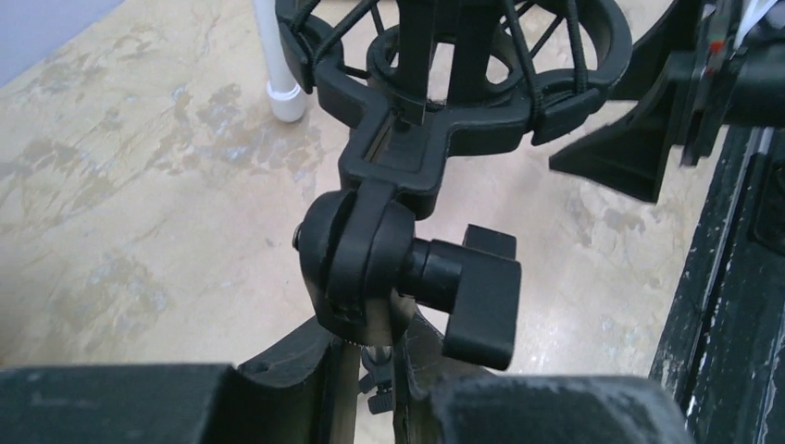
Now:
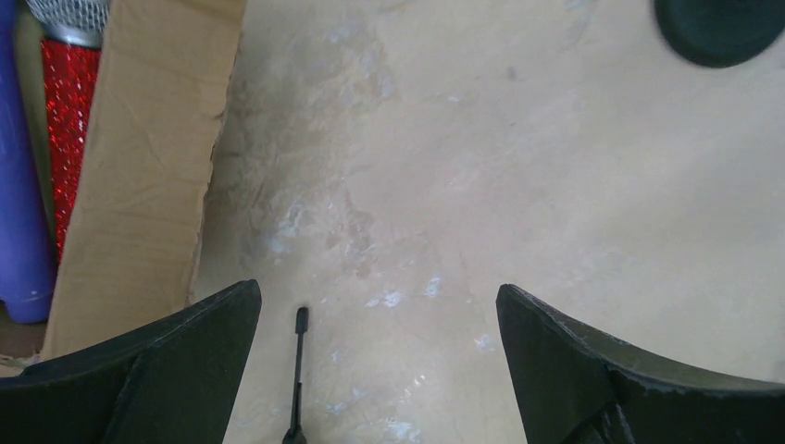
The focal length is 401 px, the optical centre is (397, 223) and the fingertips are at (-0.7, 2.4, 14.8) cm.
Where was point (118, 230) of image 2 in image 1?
out of view
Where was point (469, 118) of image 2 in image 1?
[248, 293]
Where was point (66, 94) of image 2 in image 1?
out of view
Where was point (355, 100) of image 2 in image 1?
[132, 324]
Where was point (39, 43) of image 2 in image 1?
out of view
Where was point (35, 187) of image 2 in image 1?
out of view
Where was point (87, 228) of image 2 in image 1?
out of view
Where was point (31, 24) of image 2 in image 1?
out of view
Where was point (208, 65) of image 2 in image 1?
out of view
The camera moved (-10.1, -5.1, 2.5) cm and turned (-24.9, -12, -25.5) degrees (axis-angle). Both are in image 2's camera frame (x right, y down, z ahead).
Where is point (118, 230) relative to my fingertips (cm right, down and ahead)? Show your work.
Same point in image 1: out of view, so can't triangulate
Depth by eye ~ 22.2 cm
Right of the camera ~ -15.7 cm
Down from the camera ~ 0.4 cm
From the fingertips = (right, down, depth) - fingertips = (-15.7, 0.4, 22.2) - (-0.7, 2.4, 14.8) = (-15.0, -2.0, 7.4) cm
Would closing now pinch that exact spot? no
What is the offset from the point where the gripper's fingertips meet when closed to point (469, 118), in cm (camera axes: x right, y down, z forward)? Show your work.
Same point in image 1: (248, 293)
Lens distortion: small
With the camera's turn undone = (248, 293) rotated by (24.9, 12, 25.5) degrees = (355, 68)
Parallax in x = 355 - 469 = -114 px
Pixels from centre = 355 - 397 = -42 px
Depth = (focal length * move right - pixels from centre * move ahead) / parallax = (401 * (-10.1) - (-42) * 2.5) / (-114) = (-4050.1 - (-105)) / (-114) = -3945.1 / (-114) = 34.6 cm
Right of the camera = (x - centre x) * depth / focal length = (469 - 397) * 34.6 / 401 = 6.2 cm
Down from the camera = (y - centre y) * depth / focal length = (118 - 223) * 34.6 / 401 = -9.1 cm
From the fingertips = (right, down, depth) - fingertips = (6.2, -9.1, 34.6) - (-0.7, 2.4, 14.8) = (6.9, -11.5, 19.8) cm
Would closing now pinch that exact spot? no
